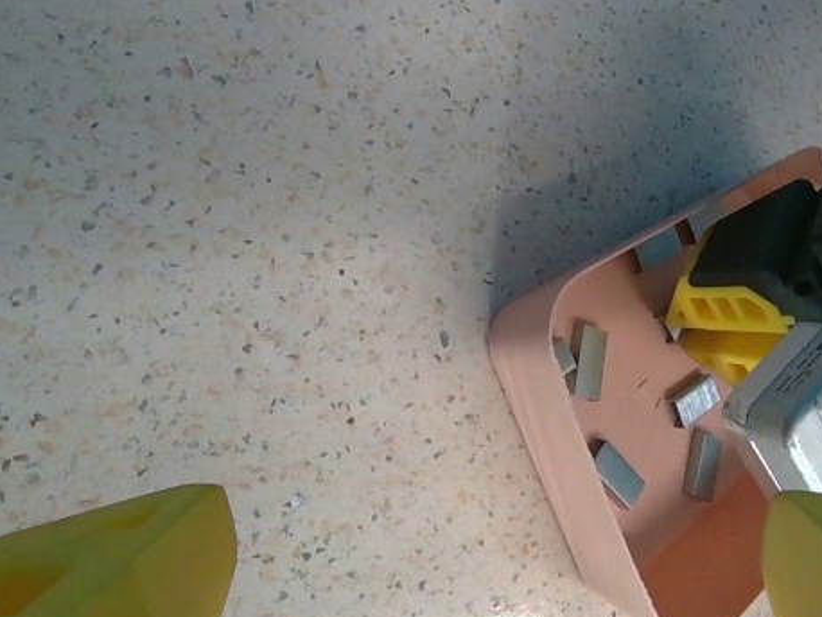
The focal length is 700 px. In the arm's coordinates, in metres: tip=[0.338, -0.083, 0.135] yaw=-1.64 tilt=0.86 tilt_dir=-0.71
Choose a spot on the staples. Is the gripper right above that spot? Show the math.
Staples: at (616, 472)
Going straight down, the gripper lands at: (247, 458)
Offset right in the picture: about 0.136 m
Offset up in the picture: about -0.012 m
Picture right, in the arm's axes = (cos(yaw), sin(yaw)) = (cos(-1.64), sin(-1.64)) = (-0.069, -0.998)
Picture up, in the arm's axes = (-sin(yaw), cos(yaw)) = (0.998, -0.069)
Move = offset right * picture right + offset up * picture up = 0.136 * (-0.069, -0.998) + (-0.012) * (0.998, -0.069) = (-0.021, -0.135) m
Target = tip + move = (0.338, -0.083) + (-0.021, -0.135) = (0.317, -0.218) m
Length of the move = sqrt((-0.021)^2 + (-0.135)^2) = 0.137 m
Lined up (within 0.02 m)? 0.137 >= 0.02, so no
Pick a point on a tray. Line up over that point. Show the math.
Tray: at (541, 397)
Going straight down, the gripper lands at: (247, 458)
Offset right in the picture: about 0.077 m
Offset up in the picture: about 0.016 m
Picture right, in the arm's axes = (cos(yaw), sin(yaw)) = (cos(-1.64), sin(-1.64)) = (-0.069, -0.998)
Picture up, in the arm's axes = (-sin(yaw), cos(yaw)) = (0.998, -0.069)
Move = offset right * picture right + offset up * picture up = 0.077 * (-0.069, -0.998) + 0.016 * (0.998, -0.069) = (0.011, -0.078) m
Target = tip + move = (0.338, -0.083) + (0.011, -0.078) = (0.349, -0.161) m
Length of the move = sqrt(0.011^2 + (-0.078)^2) = 0.079 m
Lined up before the move (within 0.02 m)? 0.079 >= 0.02, so no
